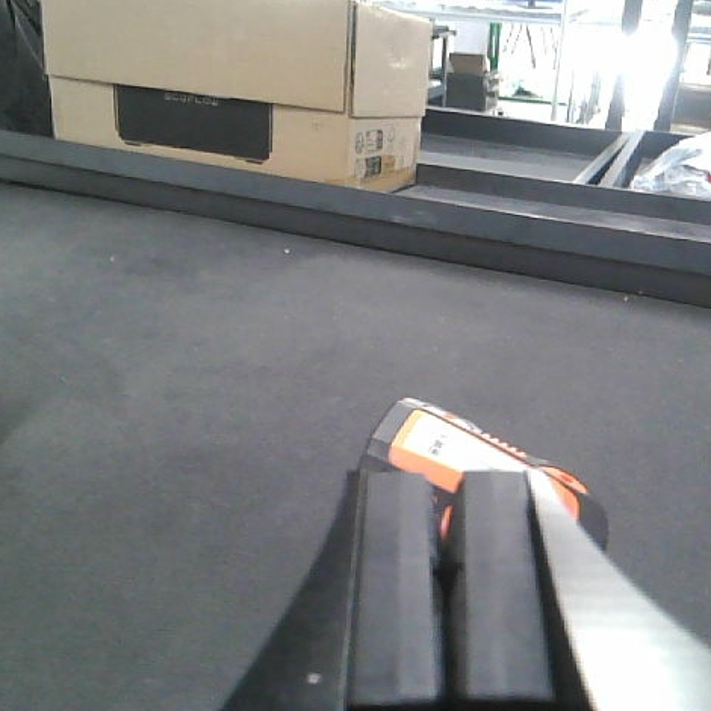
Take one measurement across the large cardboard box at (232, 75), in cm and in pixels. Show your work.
Real size: about 54.6 cm
Endpoints: (46, 49), (423, 102)
Apparent size = sqrt((423 - 46)^2 + (102 - 49)^2) = 381 px
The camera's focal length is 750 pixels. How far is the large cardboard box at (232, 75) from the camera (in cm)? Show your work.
Depth = focal length * real size / apparent size = 750 * 54.6 / 381 = 107.5 cm
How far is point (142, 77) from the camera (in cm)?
105.1
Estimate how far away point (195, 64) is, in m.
1.015
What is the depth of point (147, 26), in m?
1.018
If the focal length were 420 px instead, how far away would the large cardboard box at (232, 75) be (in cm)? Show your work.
Depth = focal length * real size / apparent size = 420 * 54.6 / 381 = 60.2 cm
